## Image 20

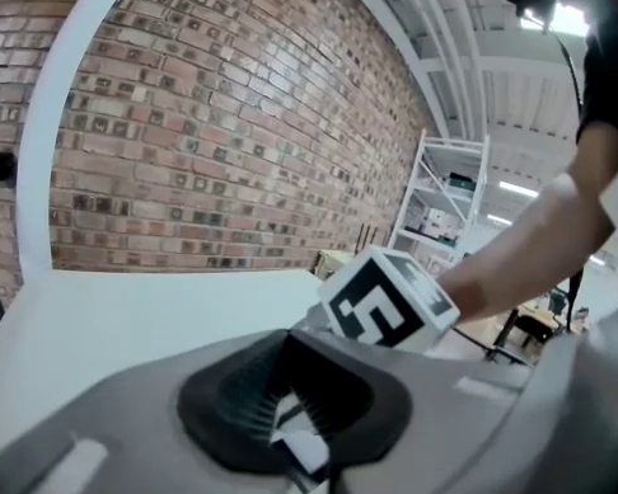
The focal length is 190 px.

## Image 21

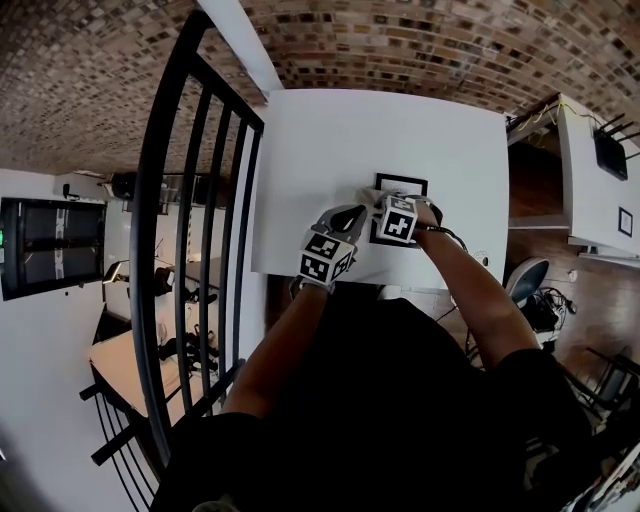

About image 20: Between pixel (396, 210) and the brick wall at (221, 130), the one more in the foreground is the brick wall at (221, 130).
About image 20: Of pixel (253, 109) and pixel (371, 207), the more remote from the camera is pixel (371, 207).
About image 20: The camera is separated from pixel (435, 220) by 2.9 meters.
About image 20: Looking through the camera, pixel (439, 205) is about 2.4 meters away.
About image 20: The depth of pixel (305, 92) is 0.8 meters.
